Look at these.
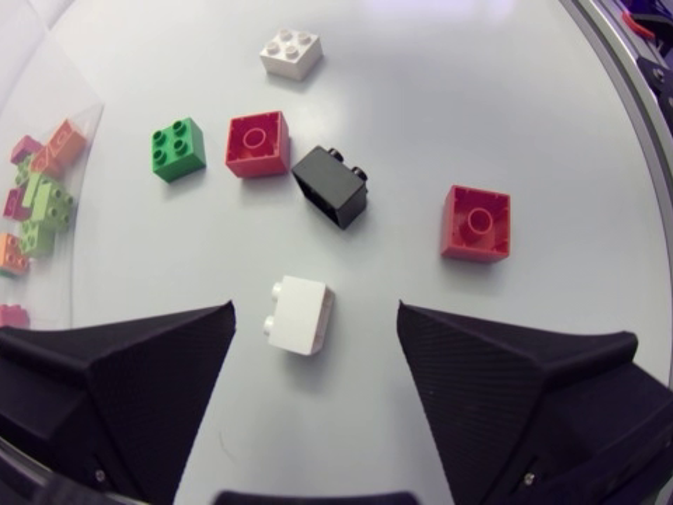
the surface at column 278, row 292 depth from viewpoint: 13.8 cm.
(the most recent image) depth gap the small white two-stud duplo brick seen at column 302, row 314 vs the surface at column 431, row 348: 4.6 cm.
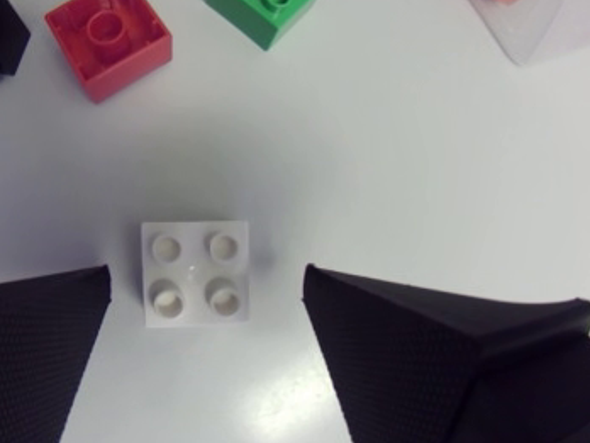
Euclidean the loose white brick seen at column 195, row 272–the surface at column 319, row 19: 11.1 cm.
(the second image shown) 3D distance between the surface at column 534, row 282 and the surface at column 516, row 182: 5.6 cm.
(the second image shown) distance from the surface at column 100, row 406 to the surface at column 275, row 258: 8.4 cm.
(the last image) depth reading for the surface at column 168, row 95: 12.4 cm.
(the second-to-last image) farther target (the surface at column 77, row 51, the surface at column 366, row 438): The surface at column 77, row 51.
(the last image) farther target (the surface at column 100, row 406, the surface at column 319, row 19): The surface at column 319, row 19.
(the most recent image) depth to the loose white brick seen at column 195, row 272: 10.8 cm.
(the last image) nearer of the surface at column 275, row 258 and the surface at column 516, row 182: The surface at column 275, row 258.
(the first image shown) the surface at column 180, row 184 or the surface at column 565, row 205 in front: The surface at column 565, row 205.
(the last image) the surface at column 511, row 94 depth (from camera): 17.8 cm.
